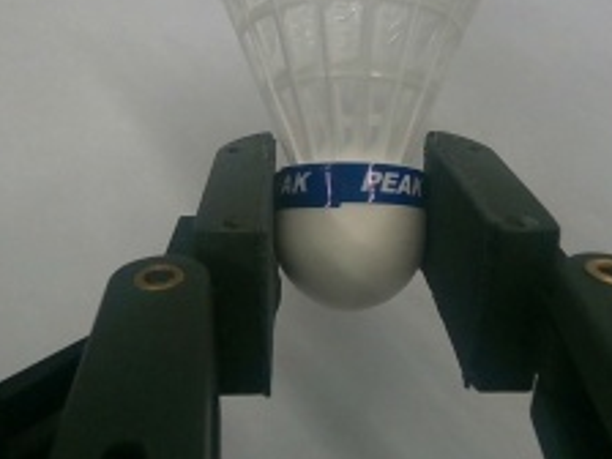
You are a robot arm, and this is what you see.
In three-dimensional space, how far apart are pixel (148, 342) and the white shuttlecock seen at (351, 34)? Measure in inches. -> 2.1
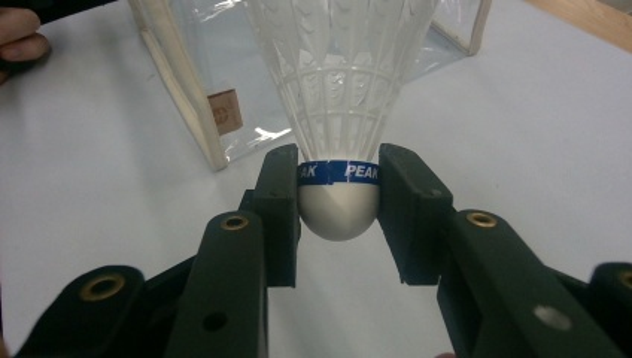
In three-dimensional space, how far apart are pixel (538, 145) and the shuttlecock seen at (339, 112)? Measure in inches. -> 8.2
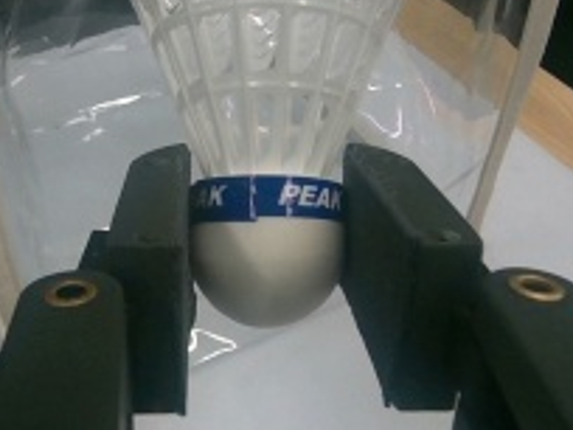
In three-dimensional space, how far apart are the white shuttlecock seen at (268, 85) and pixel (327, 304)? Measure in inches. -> 9.6
